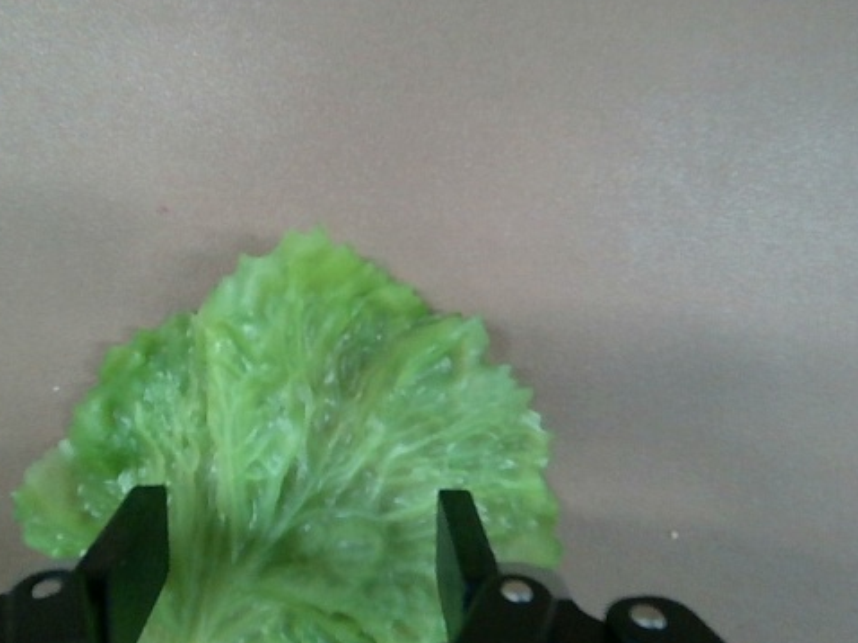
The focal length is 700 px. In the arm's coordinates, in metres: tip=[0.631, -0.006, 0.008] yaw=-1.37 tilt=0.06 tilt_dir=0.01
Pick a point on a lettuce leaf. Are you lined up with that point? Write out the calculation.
Lettuce leaf: at (304, 412)
Going straight down, the gripper lands at: (305, 523)
Gap right in the image ≈ 0.000 m
Gap up in the image ≈ 0.027 m
Image right, in the arm's axes = (cos(yaw), sin(yaw)) = (cos(-1.37), sin(-1.37)) = (0.199, -0.980)
Image up, in the arm's axes = (-sin(yaw), cos(yaw)) = (0.980, 0.199)
Move = gap right × image right + gap up × image up = 0.000 × (0.199, -0.980) + 0.027 × (0.980, 0.199) = (0.026, 0.005) m
Goal = tip + move = (0.631, -0.006) + (0.026, 0.005) = (0.657, -0.001) m
Length of the move = √(0.026² + 0.005²) = 0.026 m
Lined up (within 0.02 m)? 0.026 ≥ 0.02, so no
